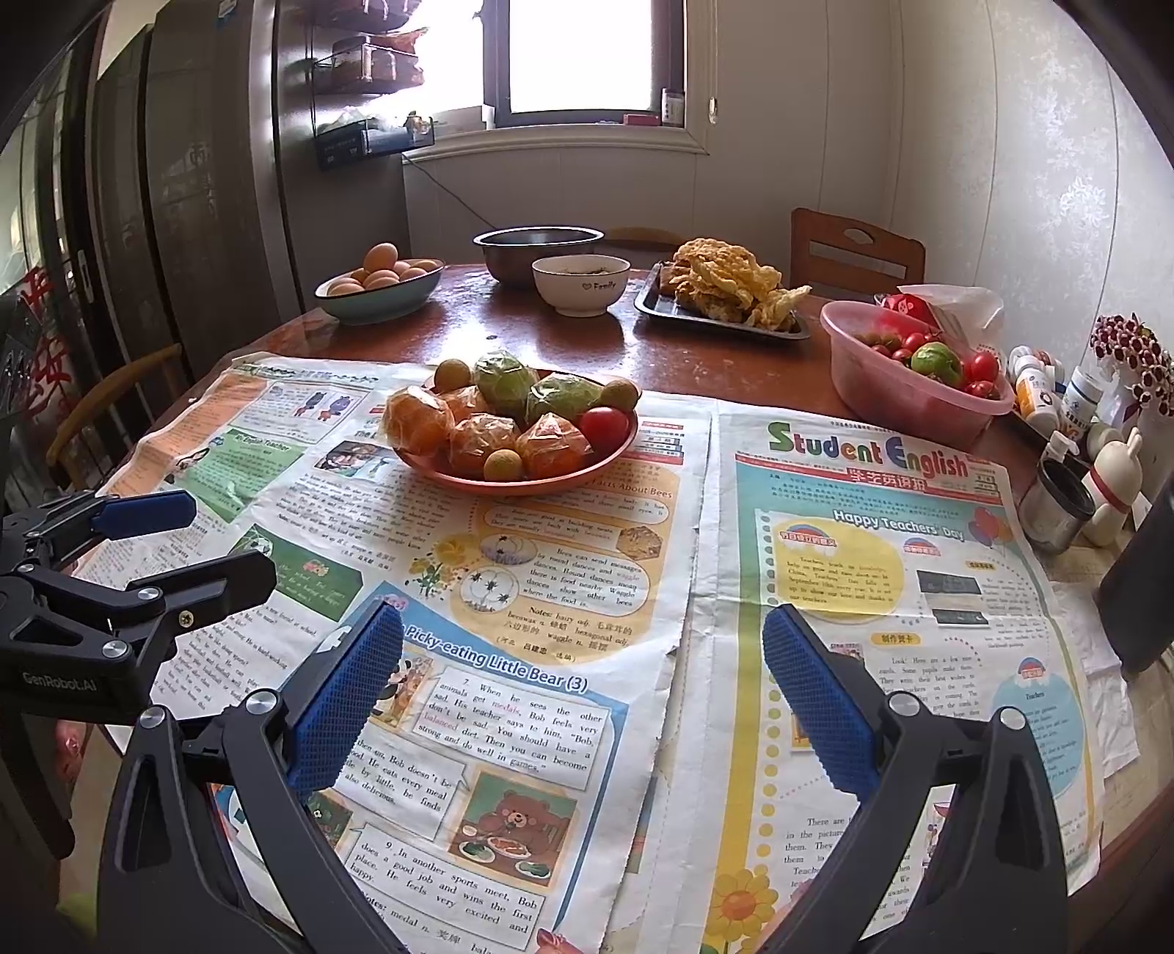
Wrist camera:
How much distance lies between the white bowl at (x=577, y=286) and the steel bowl at (x=511, y=249), point to point? -> 15.2 centimeters.
Can you see whether the red tomato at (x=605, y=425) or the white bowl at (x=577, y=286) is farther from the camera? -> The white bowl.
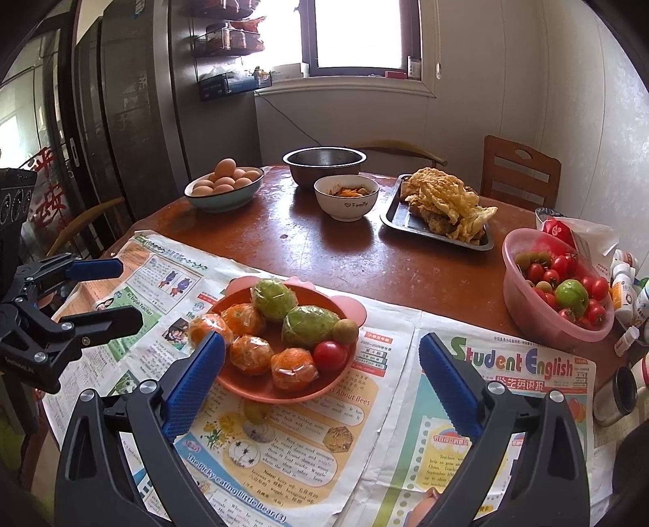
How much distance lies between the red tomato at (x=329, y=355) and the steel bowl at (x=343, y=158), point to point? -> 52.3 centimeters.
Can you see whether the red tomato at (x=329, y=355) or the steel bowl at (x=343, y=158) is farther from the camera? -> The steel bowl.
